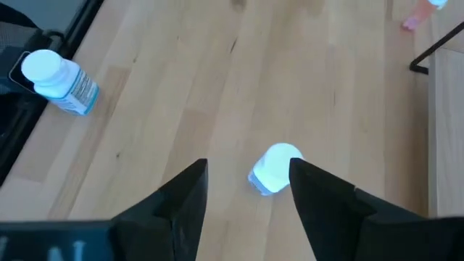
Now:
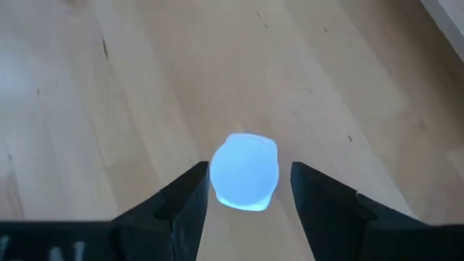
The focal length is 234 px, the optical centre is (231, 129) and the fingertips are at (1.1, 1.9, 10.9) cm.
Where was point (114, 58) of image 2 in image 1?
[236, 52]
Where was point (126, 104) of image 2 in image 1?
[223, 85]
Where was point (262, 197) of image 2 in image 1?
[280, 185]
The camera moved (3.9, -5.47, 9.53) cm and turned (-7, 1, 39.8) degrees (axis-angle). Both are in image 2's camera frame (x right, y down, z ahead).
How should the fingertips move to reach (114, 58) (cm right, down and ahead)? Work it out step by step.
Same point in image 1: (236, 52)
Lens distortion: small
With the camera's turn undone = (236, 52) rotated by (7, -1, -39.8) degrees = (170, 38)
Parallax in x = 170 − 114 = 56 px
Pixels from centre = 170 − 231 = -61 px
Depth = (focal length × move right − pixels from centre × move ahead) ÷ parallax = (234 × 3.9 − (-61) × 9.53) ÷ 56 = (912.6 − (-581.33)) ÷ 56 = 1493.93 ÷ 56 = 26.7 cm
Right of the camera ≈ -13.5 cm
Down from the camera ≈ -8.2 cm
Offset = (right, down, depth) − fingertips = (-13.5, -8.2, 26.7) − (1.1, 1.9, 10.9) = (-14.6, -10.1, 15.8) cm
If I closed now, would that point be between the fingertips? no
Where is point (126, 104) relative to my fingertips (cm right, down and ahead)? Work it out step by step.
Same point in image 1: (223, 85)
Lens distortion: small
With the camera's turn undone = (223, 85) rotated by (7, -1, -39.8) degrees = (182, 74)
Parallax in x = 182 − 126 = 56 px
Pixels from centre = 182 − 231 = -49 px
Depth = (focal length × move right − pixels from centre × move ahead) ÷ parallax = (234 × 3.9 − (-49) × 9.53) ÷ 56 = (912.6 − (-466.97)) ÷ 56 = 1379.57 ÷ 56 = 24.6 cm
Right of the camera = (x − centre x) × depth ÷ focal length = (126 − 231) × 24.6 ÷ 234 = -11.0 cm
Down from the camera = (y − centre y) × depth ÷ focal length = (104 − 129) × 24.6 ÷ 234 = -2.6 cm
Offset = (right, down, depth) − fingertips = (-11.0, -2.6, 24.6) − (1.1, 1.9, 10.9) = (-12.1, -4.5, 13.7) cm
If I closed now, would that point be between the fingertips? no
